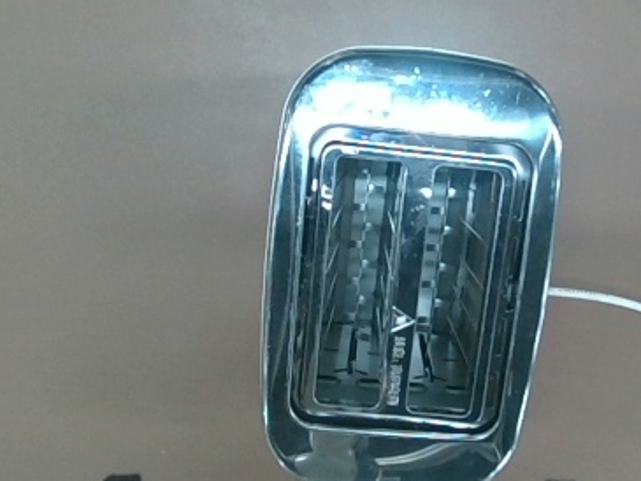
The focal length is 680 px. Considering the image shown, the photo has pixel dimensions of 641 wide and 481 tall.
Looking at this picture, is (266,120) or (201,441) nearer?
(266,120)

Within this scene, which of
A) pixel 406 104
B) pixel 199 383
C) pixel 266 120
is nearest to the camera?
pixel 406 104

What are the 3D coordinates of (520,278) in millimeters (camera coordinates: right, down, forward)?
(110, 21, 364)

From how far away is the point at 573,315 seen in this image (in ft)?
1.787

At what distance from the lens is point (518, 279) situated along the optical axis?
1.199 feet

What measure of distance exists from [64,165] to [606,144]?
0.429 m

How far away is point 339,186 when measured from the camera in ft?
1.356

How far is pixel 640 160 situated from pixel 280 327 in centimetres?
33.2

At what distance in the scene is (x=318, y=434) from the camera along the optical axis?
386mm

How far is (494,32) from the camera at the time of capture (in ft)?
1.687

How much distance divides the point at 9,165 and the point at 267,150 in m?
0.202

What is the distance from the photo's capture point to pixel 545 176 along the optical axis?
35.1 cm

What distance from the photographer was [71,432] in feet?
1.943

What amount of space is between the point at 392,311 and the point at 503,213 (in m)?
0.081

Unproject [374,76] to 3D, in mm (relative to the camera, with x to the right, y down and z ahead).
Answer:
(29, -85, 351)

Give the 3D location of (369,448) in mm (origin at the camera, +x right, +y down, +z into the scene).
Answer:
(28, 119, 386)

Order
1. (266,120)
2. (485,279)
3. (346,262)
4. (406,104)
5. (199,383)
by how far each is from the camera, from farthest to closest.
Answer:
(199,383) → (266,120) → (346,262) → (485,279) → (406,104)

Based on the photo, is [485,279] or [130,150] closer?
[485,279]

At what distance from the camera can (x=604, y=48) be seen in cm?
50.9

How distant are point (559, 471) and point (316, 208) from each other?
0.363m

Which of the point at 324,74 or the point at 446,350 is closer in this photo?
the point at 324,74

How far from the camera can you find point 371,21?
0.520 metres

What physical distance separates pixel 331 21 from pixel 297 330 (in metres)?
0.261
